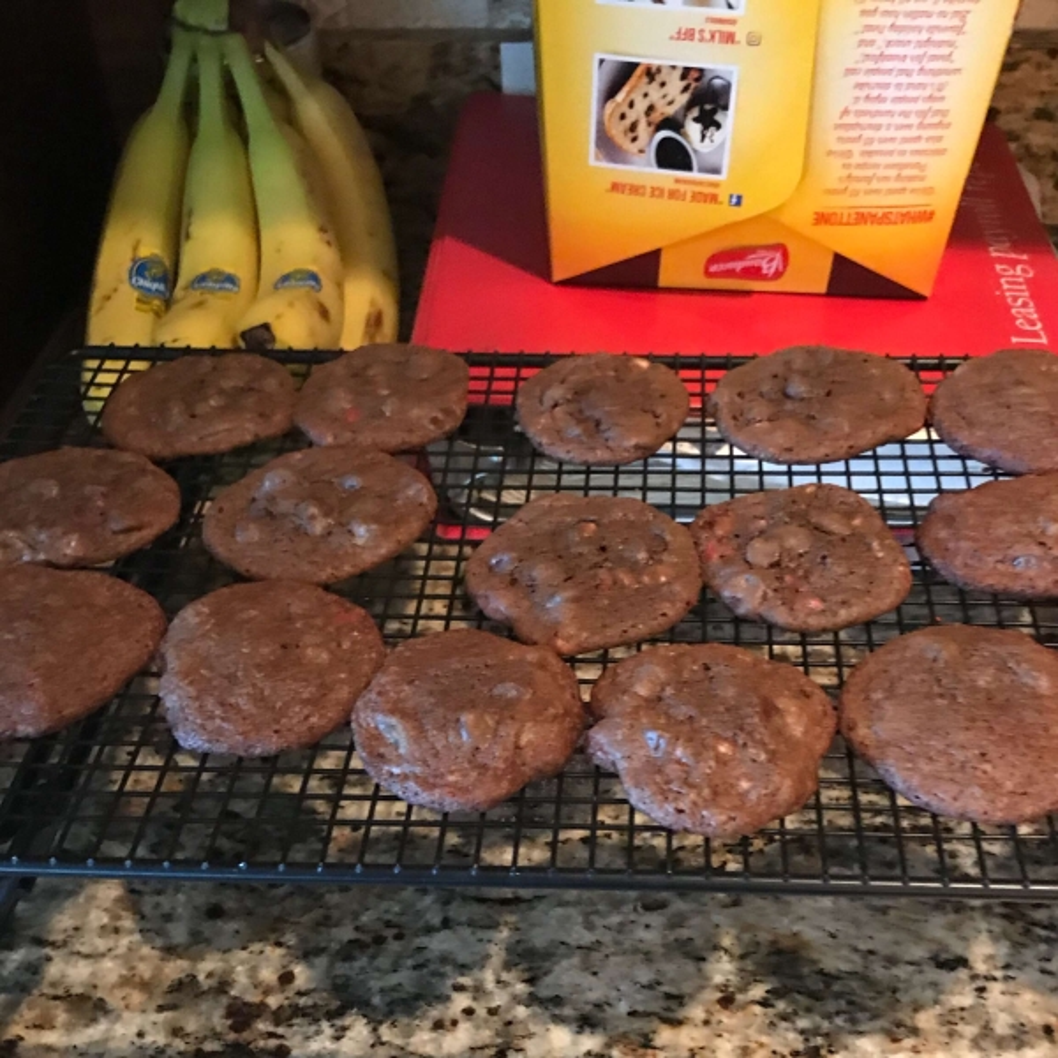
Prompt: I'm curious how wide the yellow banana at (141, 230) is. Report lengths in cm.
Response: Close to 3.4 centimetres.

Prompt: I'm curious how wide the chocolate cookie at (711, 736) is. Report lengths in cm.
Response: Close to 7.8 centimetres.

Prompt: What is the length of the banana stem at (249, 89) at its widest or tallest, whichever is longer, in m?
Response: Maybe 0.052 metres.

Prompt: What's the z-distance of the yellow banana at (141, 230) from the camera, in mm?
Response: Close to 776 millimetres.

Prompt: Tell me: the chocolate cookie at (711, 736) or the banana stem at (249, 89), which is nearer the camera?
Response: The chocolate cookie is nearer.

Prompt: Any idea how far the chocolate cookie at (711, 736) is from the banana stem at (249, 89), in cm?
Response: The distance is about 41.6 centimetres.

